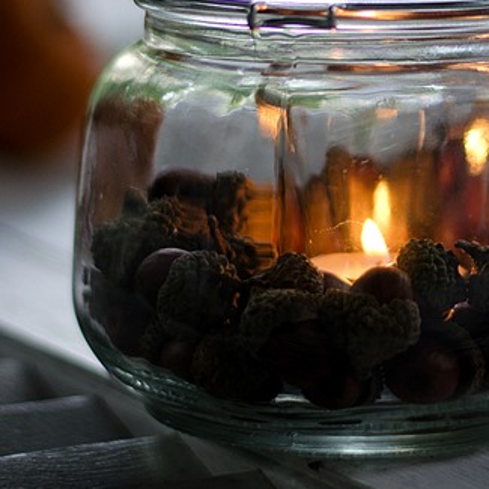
What's the range from the camera to the pile of acorn at (357, 325)? No need to be exact. -> 47 cm
